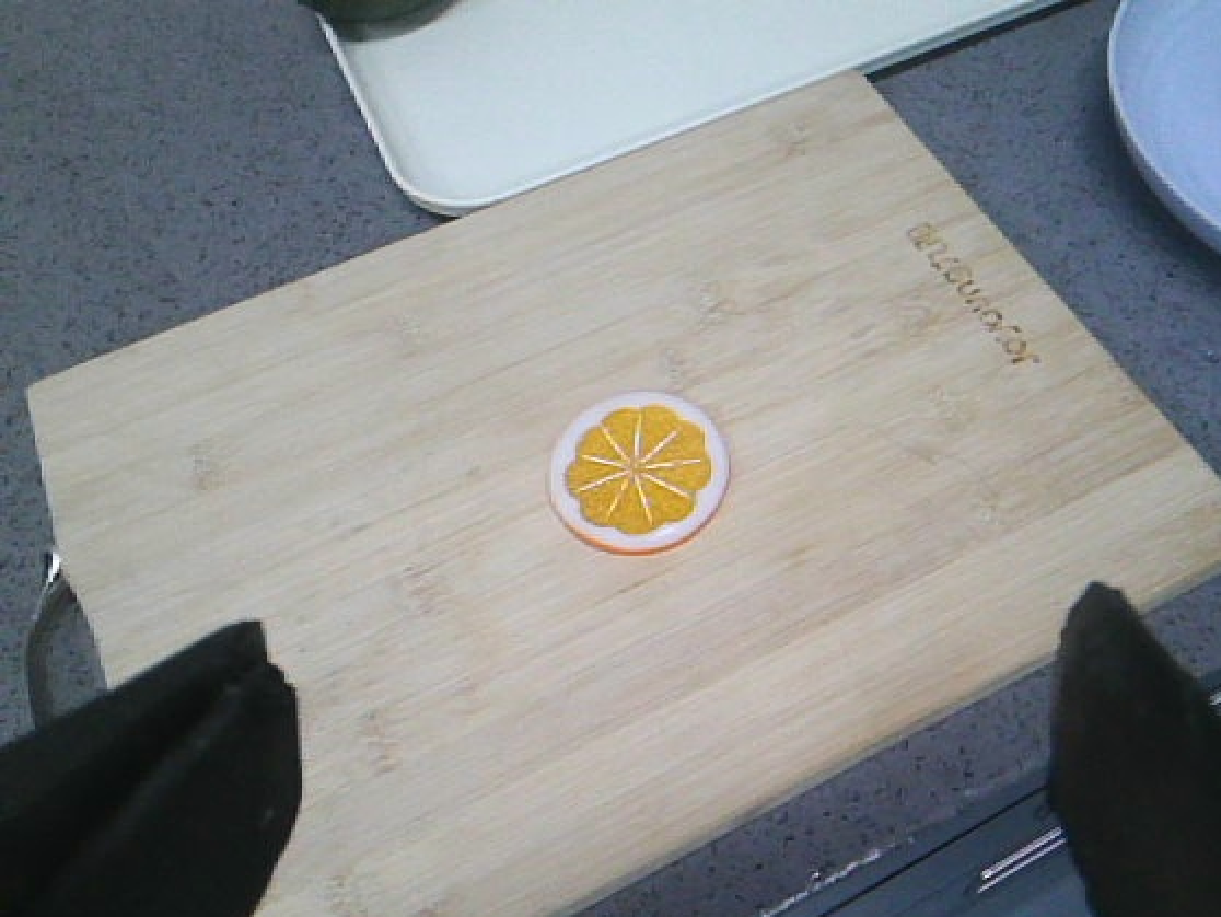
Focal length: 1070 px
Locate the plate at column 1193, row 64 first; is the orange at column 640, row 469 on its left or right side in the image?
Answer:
Left.
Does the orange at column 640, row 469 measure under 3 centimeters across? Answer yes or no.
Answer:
No.
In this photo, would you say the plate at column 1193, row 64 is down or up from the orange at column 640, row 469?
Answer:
Up.
